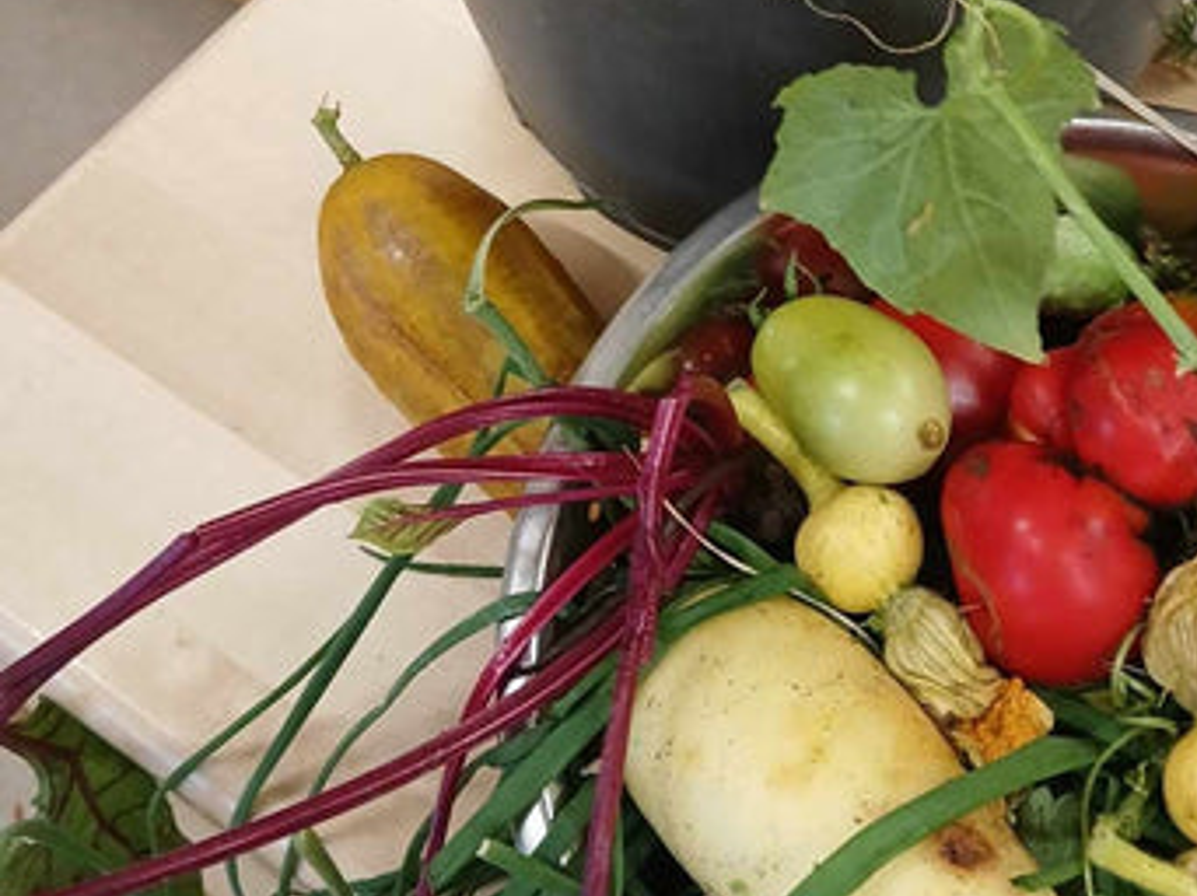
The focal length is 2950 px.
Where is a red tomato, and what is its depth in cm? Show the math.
Location: (1044, 561)
Edges: (978, 446), (1104, 673)
Apparent size = sqrt((1104 - 978)^2 + (673 - 446)^2) = 260 px
Physical size ≈ 6.8 cm
Distance from the camera = focal length * physical size / apparent size = 2950 * 6.8 / 260 = 77.2 cm
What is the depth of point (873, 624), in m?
0.785
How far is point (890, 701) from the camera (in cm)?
75.9
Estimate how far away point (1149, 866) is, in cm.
74.1
